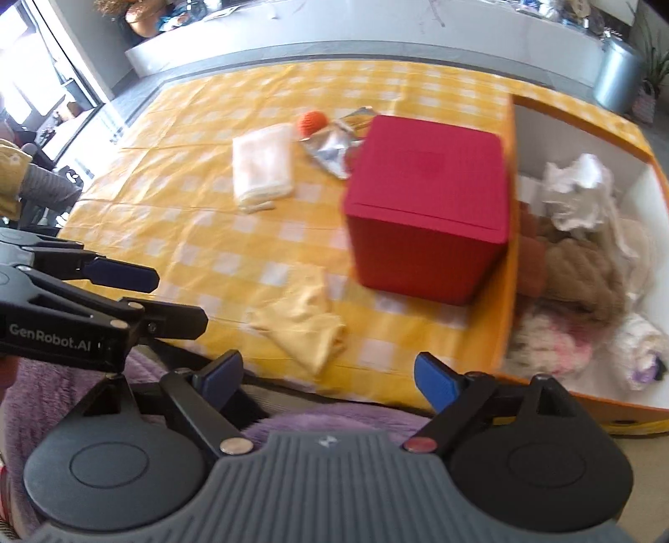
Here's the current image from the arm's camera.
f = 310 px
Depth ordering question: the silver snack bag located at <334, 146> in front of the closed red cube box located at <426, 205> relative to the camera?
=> no
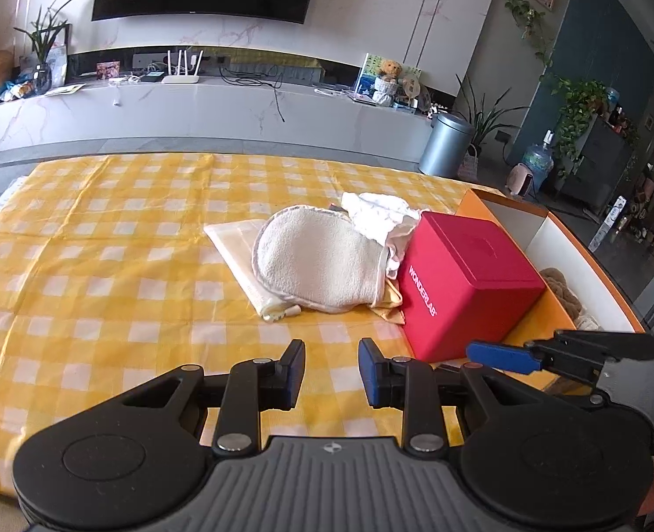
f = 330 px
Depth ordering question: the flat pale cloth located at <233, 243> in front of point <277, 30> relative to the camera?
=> yes
